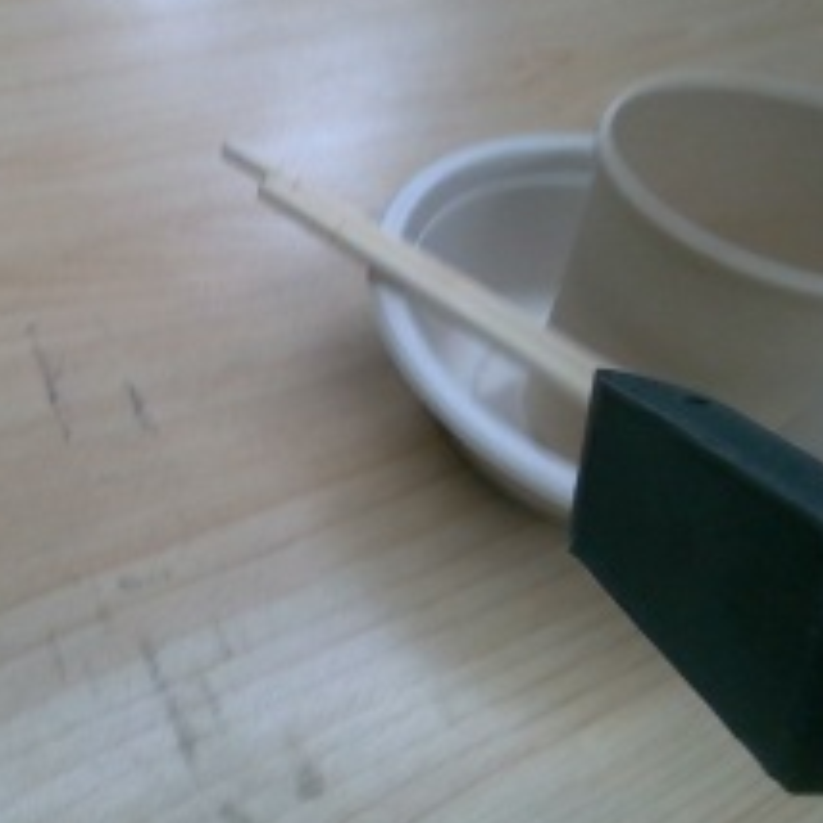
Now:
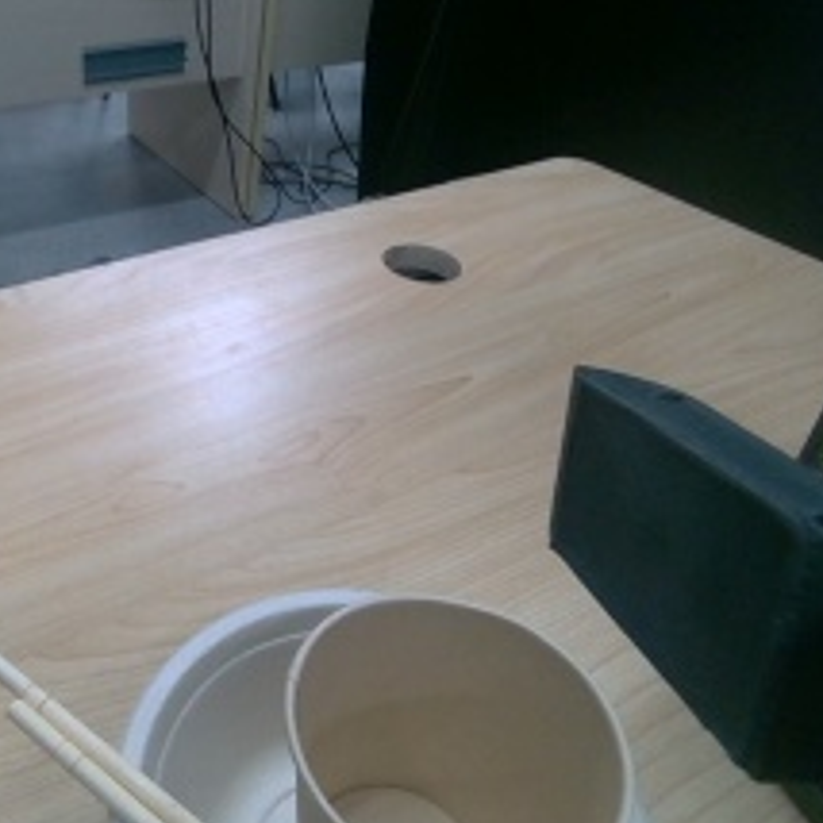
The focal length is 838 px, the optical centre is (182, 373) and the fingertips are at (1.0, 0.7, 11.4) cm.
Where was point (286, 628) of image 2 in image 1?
[527, 168]
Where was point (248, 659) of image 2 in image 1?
[490, 194]
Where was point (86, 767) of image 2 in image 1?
[347, 233]
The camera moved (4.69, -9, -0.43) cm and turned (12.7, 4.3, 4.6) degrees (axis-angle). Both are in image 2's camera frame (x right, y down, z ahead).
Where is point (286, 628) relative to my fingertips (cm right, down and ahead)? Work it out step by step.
In image 1: (527, 168)
Lens distortion: small
Without the rotation = (527, 168) rotated by (-12.7, -4.3, -4.6) degrees = (437, 338)
Disparity in y = 338 − 628 = -290 px
Pixels from centre = 338 − 373 = -35 px
Depth = (focal length × move down − pixels from centre × move ahead) / disparity = (838 × (-9) − (-35) × (-0.43)) / (-290) = (-7542 − 15.05) / (-290) = -7557.05 / (-290) = 26.1 cm
Right of the camera = (x − centre x) × depth / focal length = (286 − 182) × 26.1 / 838 = 3.2 cm
Down from the camera = (y − centre y) × depth / focal length = (628 − 373) × 26.1 / 838 = 7.9 cm
From the fingertips = (right, down, depth) − fingertips = (3.2, 7.9, 26.1) − (1.0, 0.7, 11.4) = (2.2, 7.2, 14.7) cm
Would the fingertips close on that exact spot? no
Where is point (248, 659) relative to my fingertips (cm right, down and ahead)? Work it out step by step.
In image 1: (490, 194)
Lens distortion: small
Without the rotation = (490, 194) rotated by (-12.7, -4.3, -4.6) degrees = (406, 364)
Disparity in y = 364 − 659 = -295 px
Pixels from centre = 364 − 373 = -9 px
Depth = (focal length × move down − pixels from centre × move ahead) / disparity = (838 × (-9) − (-9) × (-0.43)) / (-295) = (-7542 − 3.87) / (-295) = -7545.87 / (-295) = 25.6 cm
Right of the camera = (x − centre x) × depth / focal length = (248 − 182) × 25.6 / 838 = 2.0 cm
Down from the camera = (y − centre y) × depth / focal length = (659 − 373) × 25.6 / 838 = 8.7 cm
From the fingertips = (right, down, depth) − fingertips = (2.0, 8.7, 25.6) − (1.0, 0.7, 11.4) = (1.0, 8.0, 14.2) cm
Would the fingertips close on that exact spot? no
